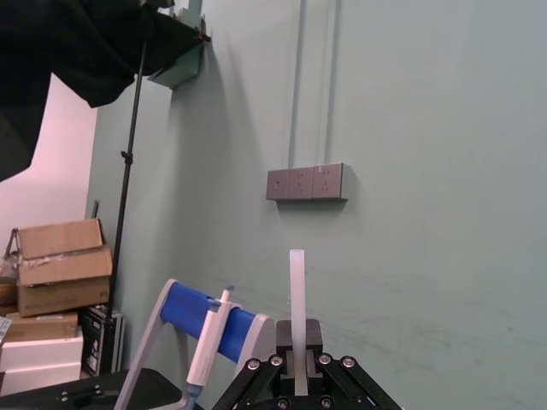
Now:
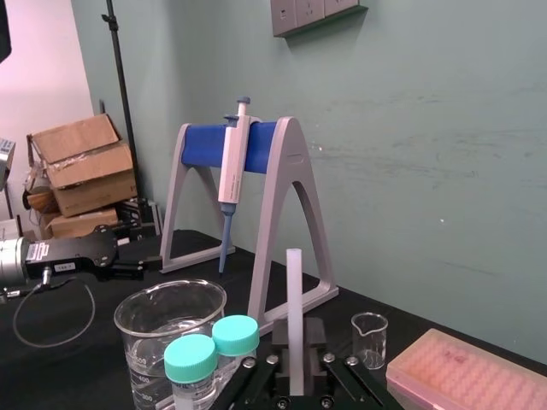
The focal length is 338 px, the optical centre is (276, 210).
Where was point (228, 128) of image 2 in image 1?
[210, 312]
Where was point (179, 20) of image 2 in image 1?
[187, 158]
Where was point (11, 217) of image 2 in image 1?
out of view
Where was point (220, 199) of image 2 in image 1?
[189, 380]
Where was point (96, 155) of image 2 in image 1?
[75, 256]
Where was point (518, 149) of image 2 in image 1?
[469, 355]
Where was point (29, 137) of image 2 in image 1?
[15, 230]
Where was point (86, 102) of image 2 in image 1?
[82, 198]
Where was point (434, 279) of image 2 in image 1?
out of view
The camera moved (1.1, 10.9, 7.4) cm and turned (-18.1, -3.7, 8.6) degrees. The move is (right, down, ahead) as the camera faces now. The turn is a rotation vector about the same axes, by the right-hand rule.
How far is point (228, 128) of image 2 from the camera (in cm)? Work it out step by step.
Match in image 1: (210, 312)
Lens distortion: small
Without the rotation = (210, 312) rotated by (18.1, 3.7, -8.6) degrees = (242, 209)
Disparity in y = 209 - 128 = 81 px
Pixels from centre = 209 - 210 = -1 px
Depth = (focal length * move down - pixels from centre * move ahead) / disparity = (338 * 10.9 - (-1) * 7.4) / 81 = (3684.2 - (-7.4)) / 81 = 3691.6 / 81 = 45.6 cm
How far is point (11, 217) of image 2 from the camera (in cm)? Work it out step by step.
Match in image 1: out of view, so can't triangulate
Depth ≈ 213.0 cm
